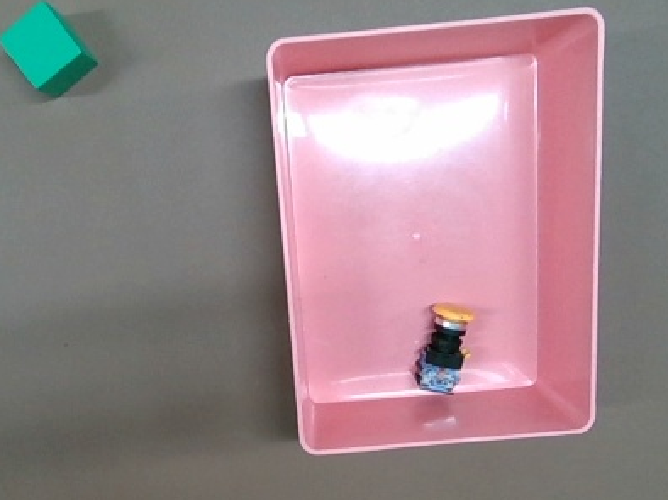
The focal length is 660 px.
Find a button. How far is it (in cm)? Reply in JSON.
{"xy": [446, 348], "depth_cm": 59.7}
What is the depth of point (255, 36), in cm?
56.3
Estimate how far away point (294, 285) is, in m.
0.544
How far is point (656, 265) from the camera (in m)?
0.602
